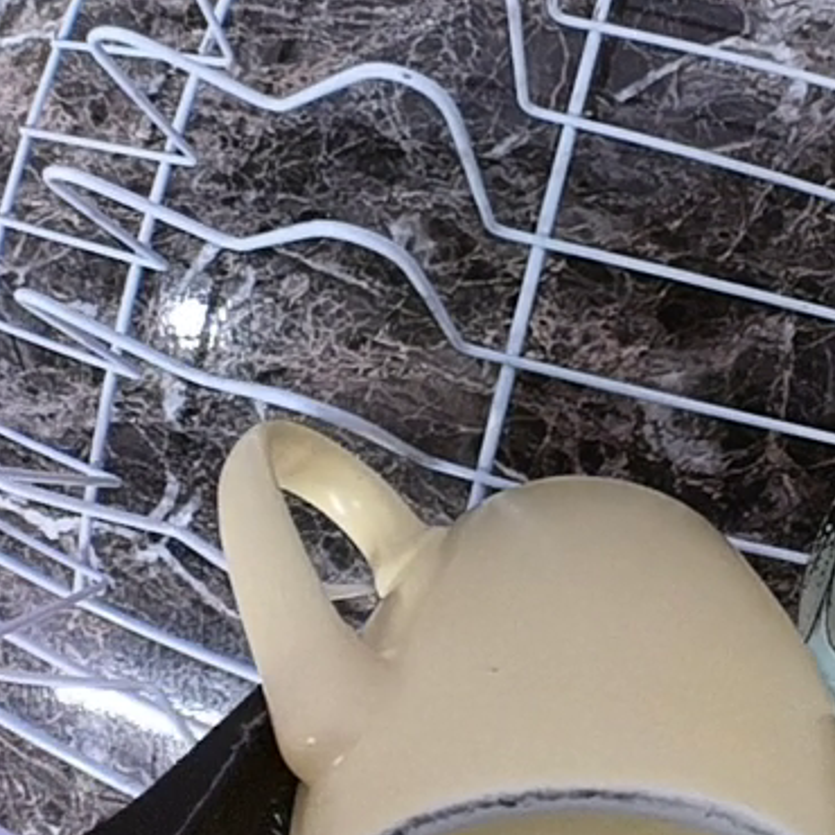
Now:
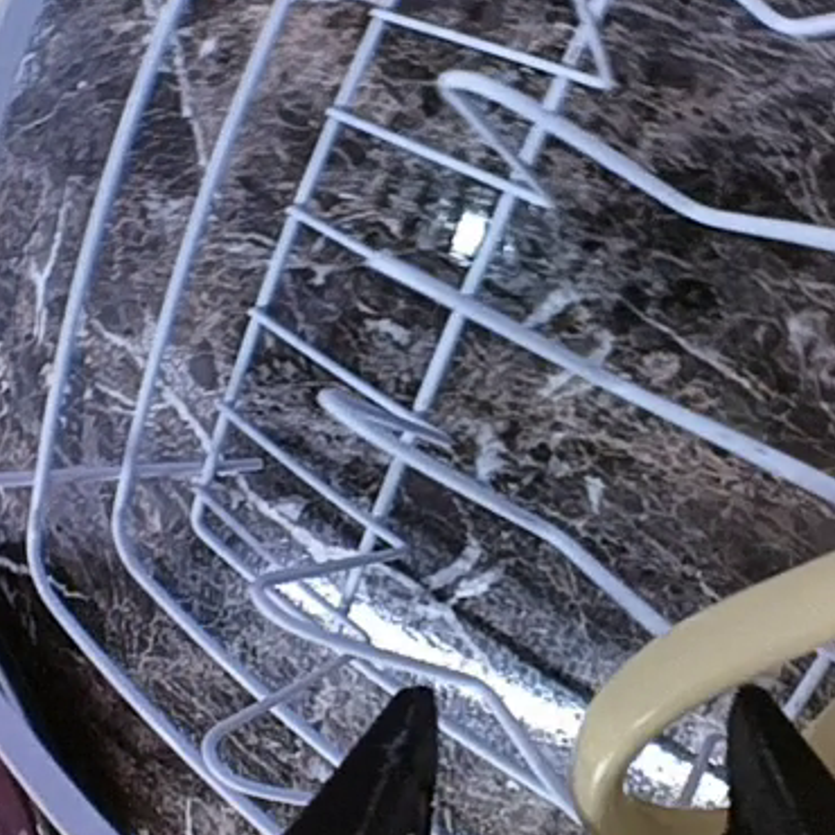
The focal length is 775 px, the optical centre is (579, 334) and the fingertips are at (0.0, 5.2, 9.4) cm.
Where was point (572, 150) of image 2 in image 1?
[208, 127]
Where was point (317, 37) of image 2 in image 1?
[6, 75]
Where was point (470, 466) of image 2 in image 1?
[159, 409]
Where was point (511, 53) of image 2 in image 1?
[158, 54]
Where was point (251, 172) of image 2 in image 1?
out of view
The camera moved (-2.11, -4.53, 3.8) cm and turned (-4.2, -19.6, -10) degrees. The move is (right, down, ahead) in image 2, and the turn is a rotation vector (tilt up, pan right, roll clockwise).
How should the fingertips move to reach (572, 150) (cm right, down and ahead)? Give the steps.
Match in image 1: (208, 127)
Lens distortion: too large to triangulate
Estimated depth ≈ 19.6 cm
Right of the camera = (x - centre x) · depth / focal length = (572 - 579) · 19.6 / 775 = -0.2 cm
Down from the camera = (y - centre y) · depth / focal length = (150 - 334) · 19.6 / 775 = -4.7 cm
Offset = (right, down, depth) - fingertips = (-0.2, -4.7, 19.6) - (0.0, 5.2, 9.4) = (-0.2, -9.9, 10.2) cm
Between the fingers? no
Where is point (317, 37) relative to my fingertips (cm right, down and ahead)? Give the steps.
Match in image 1: (6, 75)
Lens distortion: too large to triangulate
Estimated depth ≈ 22.9 cm
Right of the camera ≈ -8.5 cm
Down from the camera ≈ -9.7 cm
Offset = (right, down, depth) - fingertips = (-8.5, -9.7, 22.9) - (0.0, 5.2, 9.4) = (-8.5, -14.9, 13.5) cm
Between the fingers? no
